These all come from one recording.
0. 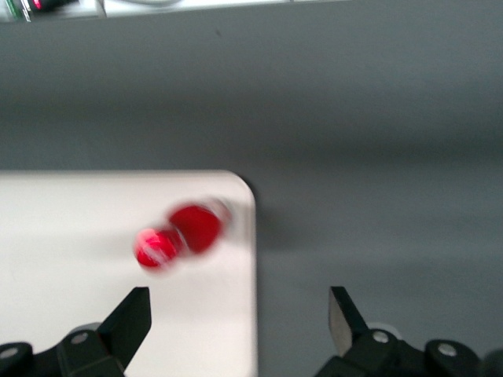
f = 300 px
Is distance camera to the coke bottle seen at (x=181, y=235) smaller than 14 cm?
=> no
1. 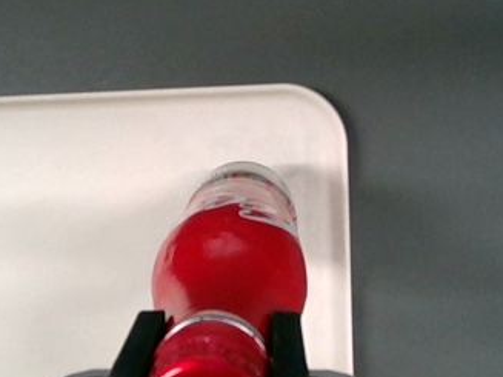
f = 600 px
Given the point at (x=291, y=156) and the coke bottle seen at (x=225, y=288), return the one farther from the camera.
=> the point at (x=291, y=156)
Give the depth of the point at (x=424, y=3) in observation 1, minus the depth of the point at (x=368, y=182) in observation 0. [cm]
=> -4.9 cm
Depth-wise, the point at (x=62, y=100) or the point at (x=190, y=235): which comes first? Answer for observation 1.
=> the point at (x=190, y=235)
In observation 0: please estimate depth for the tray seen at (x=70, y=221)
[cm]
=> 37.5 cm
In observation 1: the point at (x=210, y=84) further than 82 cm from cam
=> no
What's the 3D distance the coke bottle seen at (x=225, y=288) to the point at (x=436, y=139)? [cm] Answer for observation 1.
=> 20.2 cm
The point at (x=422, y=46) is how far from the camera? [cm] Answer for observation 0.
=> 35.7 cm
